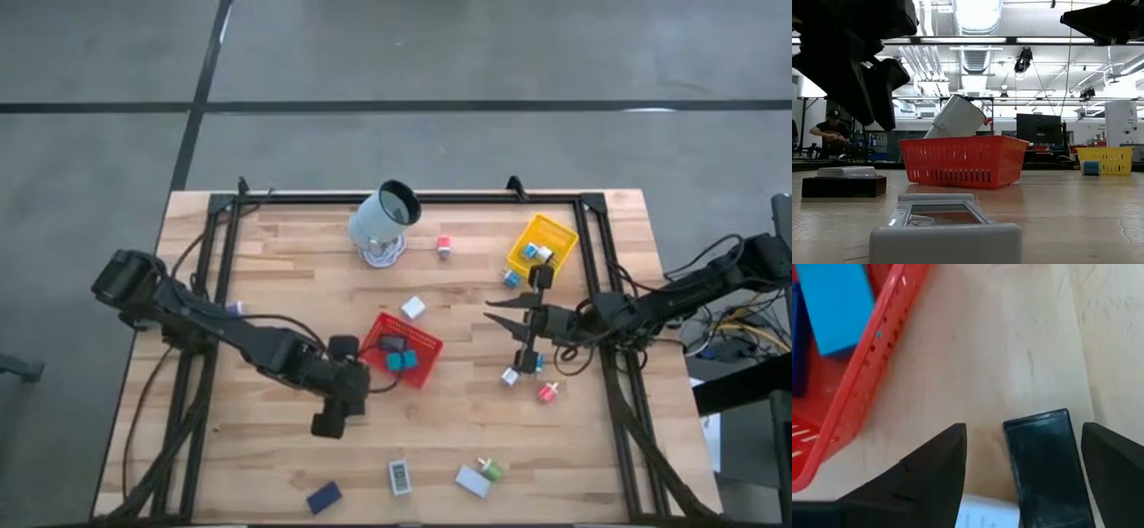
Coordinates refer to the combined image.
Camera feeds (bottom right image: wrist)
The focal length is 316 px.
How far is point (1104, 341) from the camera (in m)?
0.178
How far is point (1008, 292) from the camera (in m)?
0.183
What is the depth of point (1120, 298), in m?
0.182
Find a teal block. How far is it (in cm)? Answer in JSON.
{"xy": [835, 293], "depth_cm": 16.2}
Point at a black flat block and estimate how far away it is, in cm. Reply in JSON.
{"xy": [1049, 478], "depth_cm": 14.9}
